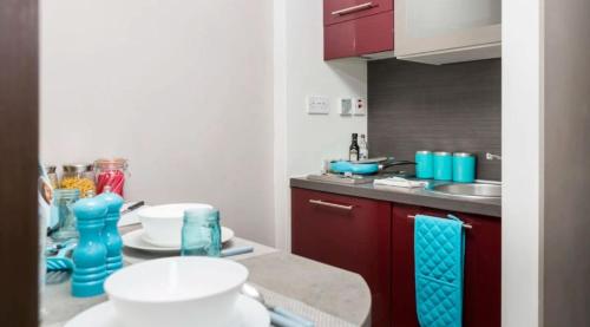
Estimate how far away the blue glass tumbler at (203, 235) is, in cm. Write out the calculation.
Opposite edges: (202, 207), (202, 255)
Actual size: about 9.2 cm
Size in pixels = 255 - 207 = 48 px
Focal length: about 450 px
Depth = focal length * actual size / size in pixels = 450 * 9.2 / 48 = 86.2 cm
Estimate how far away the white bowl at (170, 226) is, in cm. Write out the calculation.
Opposite edges: (139, 211), (212, 207)
Actual size: about 16.9 cm
Size in pixels = sqrt((212 - 139)^2 + (211 - 207)^2) = 73 px
Depth = focal length * actual size / size in pixels = 450 * 16.9 / 73 = 104.2 cm
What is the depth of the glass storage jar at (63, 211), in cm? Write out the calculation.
Opposite edges: (66, 188), (62, 241)
Actual size: about 14.7 cm
Size in pixels = sqrt((66 - 62)^2 + (241 - 188)^2) = 53 px
Depth = focal length * actual size / size in pixels = 450 * 14.7 / 53 = 124.8 cm
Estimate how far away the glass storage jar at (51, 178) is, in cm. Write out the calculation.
Opposite edges: (51, 165), (54, 188)
Actual size: about 8.2 cm
Size in pixels = sqrt((54 - 51)^2 + (188 - 165)^2) = 23 px
Depth = focal length * actual size / size in pixels = 450 * 8.2 / 23 = 160.4 cm
